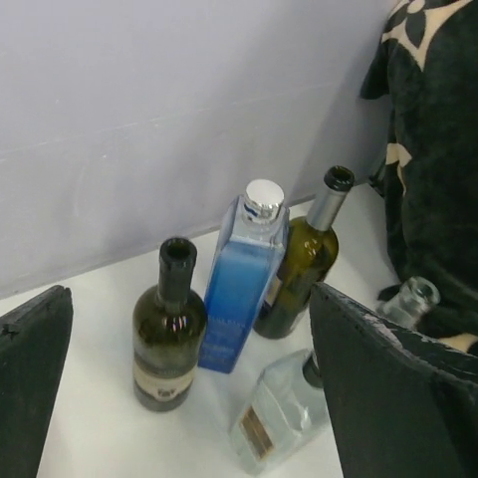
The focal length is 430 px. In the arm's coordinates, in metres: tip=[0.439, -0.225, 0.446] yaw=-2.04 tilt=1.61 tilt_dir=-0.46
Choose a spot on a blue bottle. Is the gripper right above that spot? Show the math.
Blue bottle: at (254, 228)
Spot straight below the gripper: below the picture
Error right in the picture ~ 0.069 m
Error up in the picture ~ 0.175 m
Picture right, in the arm's axes = (cos(yaw), sin(yaw)) = (cos(-2.04), sin(-2.04)) = (-0.452, -0.892)
Picture up, in the arm's axes = (-sin(yaw), cos(yaw)) = (0.892, -0.452)
Move = error right * picture right + error up * picture up = 0.069 * (-0.452, -0.892) + 0.175 * (0.892, -0.452) = (0.125, -0.141) m
Target = tip + move = (0.439, -0.225) + (0.125, -0.141) = (0.564, -0.366) m
Length of the move = sqrt(0.125**2 + (-0.141)**2) = 0.188 m
Lined up (within 0.02 m)? 0.188 >= 0.02, so no
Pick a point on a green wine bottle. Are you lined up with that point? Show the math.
Green wine bottle: at (313, 239)
Spot straight below the gripper: below the picture
Error right in the picture ~ 0.156 m
Error up in the picture ~ 0.234 m
Picture right, in the arm's axes = (cos(yaw), sin(yaw)) = (cos(-2.04), sin(-2.04)) = (-0.452, -0.892)
Picture up, in the arm's axes = (-sin(yaw), cos(yaw)) = (0.892, -0.452)
Move = error right * picture right + error up * picture up = 0.156 * (-0.452, -0.892) + 0.234 * (0.892, -0.452) = (0.138, -0.245) m
Target = tip + move = (0.439, -0.225) + (0.138, -0.245) = (0.577, -0.470) m
Length of the move = sqrt(0.138**2 + (-0.245)**2) = 0.281 m
Lined up (within 0.02 m)? 0.281 >= 0.02, so no
